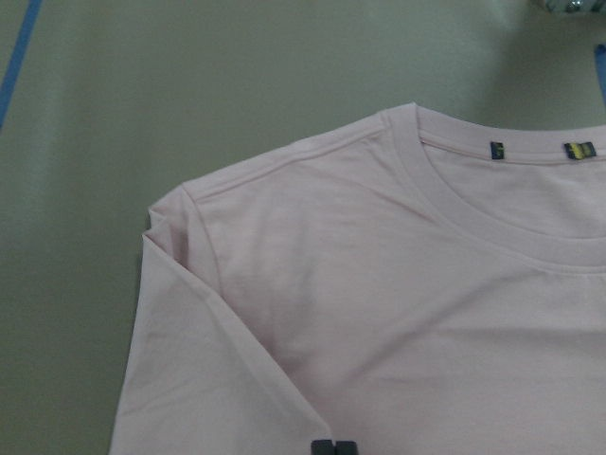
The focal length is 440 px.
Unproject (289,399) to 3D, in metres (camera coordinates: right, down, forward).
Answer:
(-0.006, 0.076, 0.197)

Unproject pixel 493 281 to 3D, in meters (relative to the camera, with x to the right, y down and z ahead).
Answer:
(0.105, 0.028, 0.242)

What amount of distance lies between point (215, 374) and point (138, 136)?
15.4 cm

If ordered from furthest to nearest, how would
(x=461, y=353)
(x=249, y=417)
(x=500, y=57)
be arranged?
(x=500, y=57), (x=461, y=353), (x=249, y=417)

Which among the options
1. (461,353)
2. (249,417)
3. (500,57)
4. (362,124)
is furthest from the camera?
(500,57)

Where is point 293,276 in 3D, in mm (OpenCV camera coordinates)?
(-6, 25, 242)

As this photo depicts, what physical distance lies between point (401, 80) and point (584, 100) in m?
0.120

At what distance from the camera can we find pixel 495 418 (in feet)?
0.711

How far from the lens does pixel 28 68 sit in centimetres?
29.4

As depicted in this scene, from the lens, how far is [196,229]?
0.250m

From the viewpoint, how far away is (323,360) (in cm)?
22.6

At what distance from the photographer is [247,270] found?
9.57 inches

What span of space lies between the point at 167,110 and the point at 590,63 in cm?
28.6

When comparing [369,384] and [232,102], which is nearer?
[369,384]

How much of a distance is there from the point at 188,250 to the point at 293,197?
2.63 inches

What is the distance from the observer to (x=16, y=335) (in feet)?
0.754

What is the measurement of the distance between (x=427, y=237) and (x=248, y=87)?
0.492ft

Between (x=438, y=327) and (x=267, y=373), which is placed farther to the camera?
(x=438, y=327)

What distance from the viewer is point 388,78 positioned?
294 mm

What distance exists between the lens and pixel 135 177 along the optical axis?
0.265m

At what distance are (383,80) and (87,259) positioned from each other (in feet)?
0.703

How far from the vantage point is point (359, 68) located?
29.6 cm

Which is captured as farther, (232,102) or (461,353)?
(232,102)
